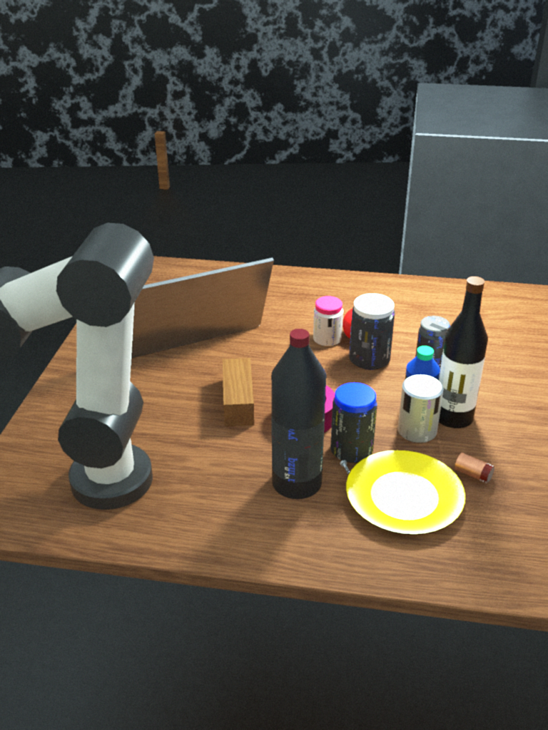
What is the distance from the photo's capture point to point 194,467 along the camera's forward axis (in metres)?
1.436

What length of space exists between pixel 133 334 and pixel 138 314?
0.207 ft

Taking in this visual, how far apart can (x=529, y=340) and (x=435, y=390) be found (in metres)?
0.443

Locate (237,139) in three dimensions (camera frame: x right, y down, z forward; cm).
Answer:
(-21.6, -135.5, 477.7)

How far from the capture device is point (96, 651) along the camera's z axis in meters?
2.077

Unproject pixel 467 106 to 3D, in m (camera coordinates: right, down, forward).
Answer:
(0.690, -0.924, 2.846)

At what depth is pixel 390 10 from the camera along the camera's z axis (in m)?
4.383

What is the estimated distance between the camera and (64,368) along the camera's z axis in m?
1.690

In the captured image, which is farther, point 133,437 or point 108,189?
point 108,189

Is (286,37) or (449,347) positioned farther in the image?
(286,37)

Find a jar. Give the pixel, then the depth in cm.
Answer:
(372, 331), 161.8 cm

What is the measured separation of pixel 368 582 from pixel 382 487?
8.16 inches

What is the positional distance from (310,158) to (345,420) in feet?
12.238

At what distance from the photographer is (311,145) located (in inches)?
189.38

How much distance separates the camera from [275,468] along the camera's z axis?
1.359 meters

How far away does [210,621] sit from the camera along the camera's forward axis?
7.054 feet

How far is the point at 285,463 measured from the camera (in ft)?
4.359

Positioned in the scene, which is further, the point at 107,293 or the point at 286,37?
the point at 286,37
